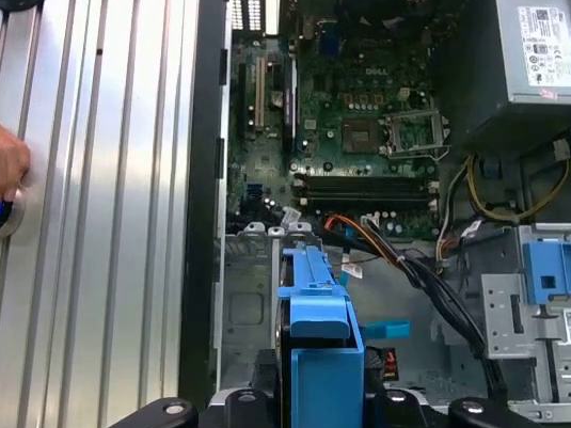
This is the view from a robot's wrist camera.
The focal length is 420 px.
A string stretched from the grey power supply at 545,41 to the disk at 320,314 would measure 37 centimeters.
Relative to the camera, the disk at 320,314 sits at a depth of 13 centimeters.
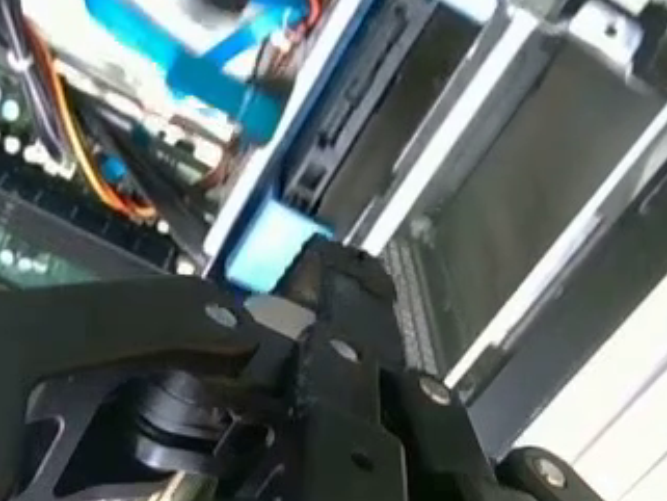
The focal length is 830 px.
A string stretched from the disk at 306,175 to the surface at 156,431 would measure 13 centimeters.
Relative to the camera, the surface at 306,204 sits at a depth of 23 centimeters.
